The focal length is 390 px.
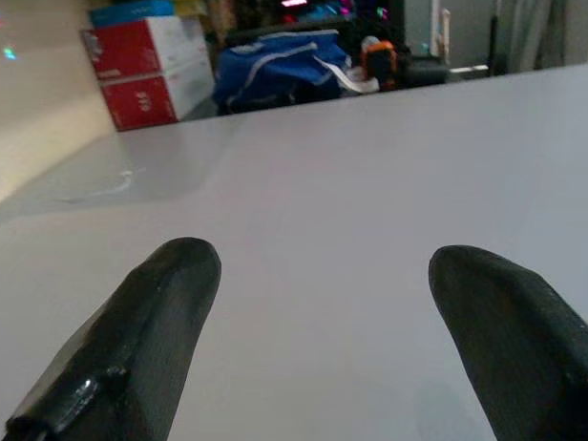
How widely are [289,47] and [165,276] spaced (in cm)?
85.0

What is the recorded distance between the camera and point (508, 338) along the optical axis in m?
0.07

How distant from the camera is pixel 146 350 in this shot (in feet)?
0.21

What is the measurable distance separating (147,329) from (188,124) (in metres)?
0.80

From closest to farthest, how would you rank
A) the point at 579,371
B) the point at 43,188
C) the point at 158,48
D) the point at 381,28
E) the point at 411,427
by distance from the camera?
the point at 579,371
the point at 411,427
the point at 43,188
the point at 158,48
the point at 381,28

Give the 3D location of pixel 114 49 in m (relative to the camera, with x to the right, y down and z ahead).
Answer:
(-0.387, -0.369, 0.832)

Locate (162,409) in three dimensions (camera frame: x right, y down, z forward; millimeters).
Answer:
(-24, 35, 72)

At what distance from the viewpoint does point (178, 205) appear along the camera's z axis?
1.459ft

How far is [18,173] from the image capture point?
63.0 cm

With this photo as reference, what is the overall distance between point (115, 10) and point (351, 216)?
79.2cm

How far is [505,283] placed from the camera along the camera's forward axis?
0.241 feet

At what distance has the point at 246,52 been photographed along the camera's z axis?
2.834ft

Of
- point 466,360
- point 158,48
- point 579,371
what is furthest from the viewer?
point 158,48

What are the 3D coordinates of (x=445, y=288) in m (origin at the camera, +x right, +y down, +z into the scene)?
(0.038, 0.017, 0.098)

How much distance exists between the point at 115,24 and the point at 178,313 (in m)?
0.96

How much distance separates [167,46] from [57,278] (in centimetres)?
69.1

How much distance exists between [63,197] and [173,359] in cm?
55.7

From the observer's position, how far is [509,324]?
7.0 cm

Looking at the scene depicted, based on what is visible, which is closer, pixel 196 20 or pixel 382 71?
pixel 382 71

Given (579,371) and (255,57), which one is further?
(255,57)

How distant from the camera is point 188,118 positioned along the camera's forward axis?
2.945 feet

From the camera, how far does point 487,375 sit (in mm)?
80

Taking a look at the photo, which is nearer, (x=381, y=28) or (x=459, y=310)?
(x=459, y=310)
